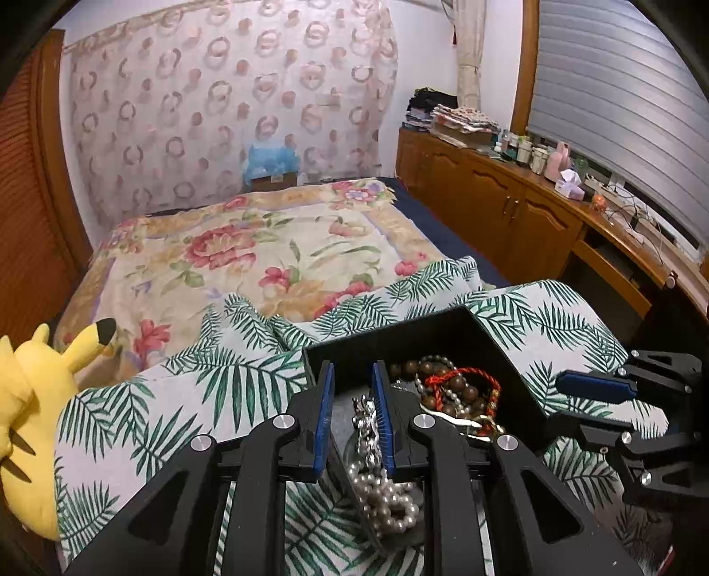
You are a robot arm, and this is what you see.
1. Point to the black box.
(497, 353)
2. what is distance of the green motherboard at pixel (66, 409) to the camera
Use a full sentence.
I can't find the green motherboard in this picture.
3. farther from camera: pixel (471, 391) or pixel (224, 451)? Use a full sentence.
Ranking pixel (471, 391) and pixel (224, 451) by depth, the farther comes out as pixel (471, 391).
